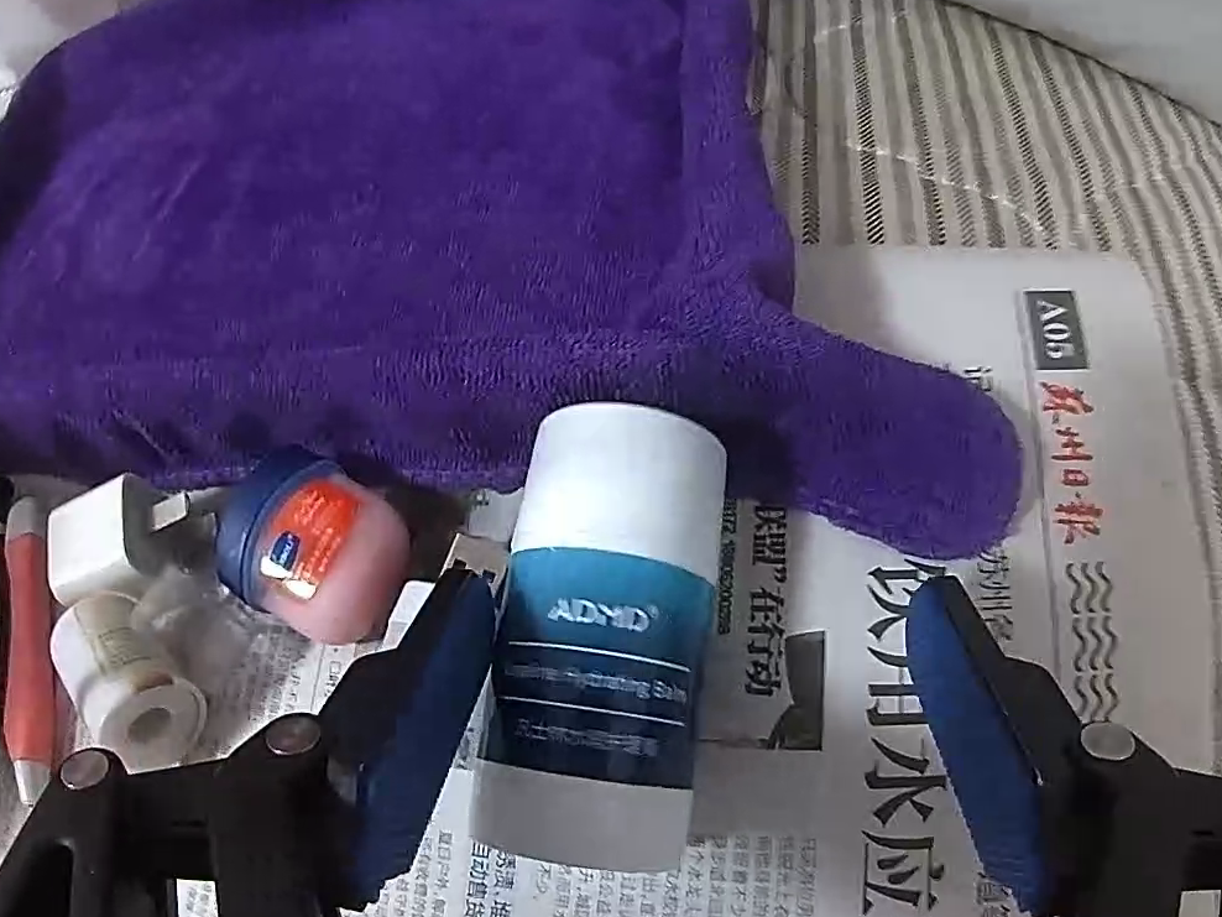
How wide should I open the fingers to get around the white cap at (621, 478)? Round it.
Something like 0.03 m.
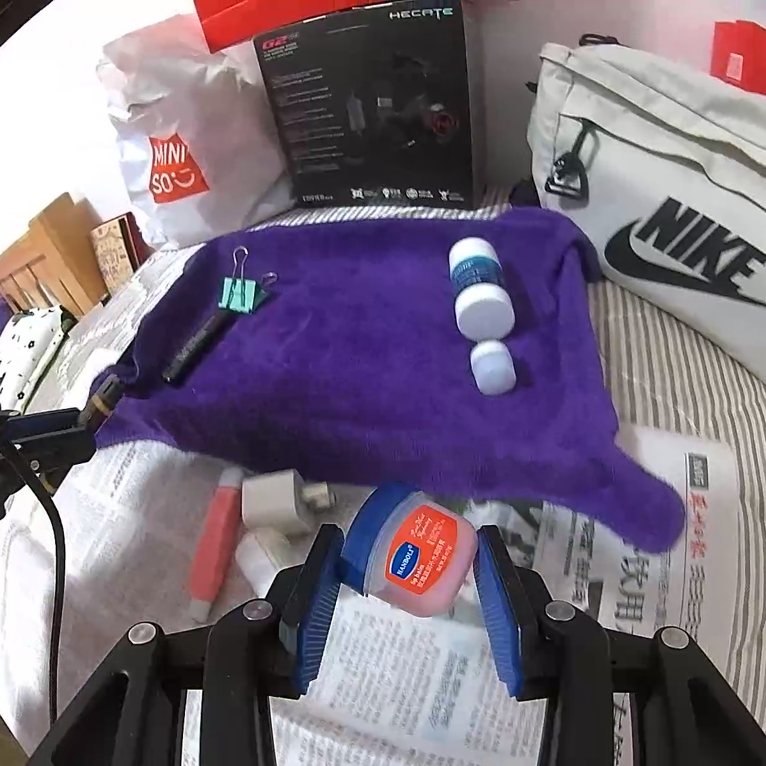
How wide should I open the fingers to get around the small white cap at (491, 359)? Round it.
Something like 0.02 m.
